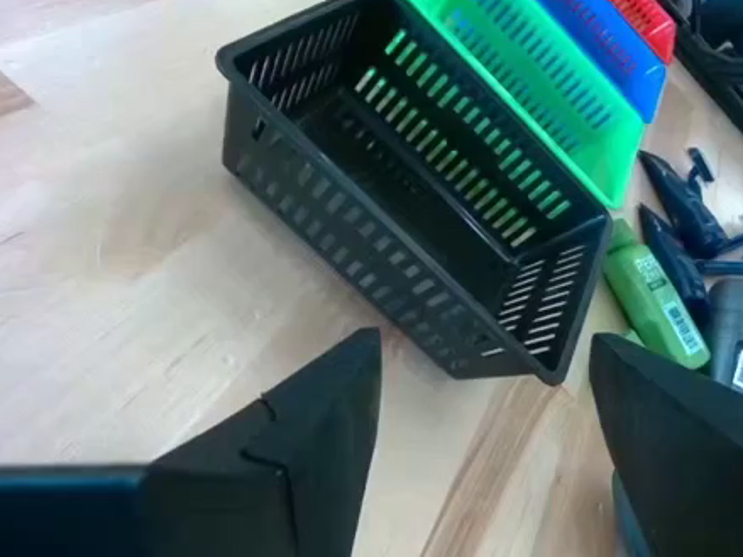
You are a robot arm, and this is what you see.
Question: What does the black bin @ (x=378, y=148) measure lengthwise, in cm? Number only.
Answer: 16.0

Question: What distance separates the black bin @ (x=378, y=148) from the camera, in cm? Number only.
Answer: 27.9

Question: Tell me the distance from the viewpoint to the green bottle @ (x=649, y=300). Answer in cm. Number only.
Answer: 31.2

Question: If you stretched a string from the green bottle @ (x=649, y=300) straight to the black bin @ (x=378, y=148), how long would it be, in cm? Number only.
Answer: 17.4

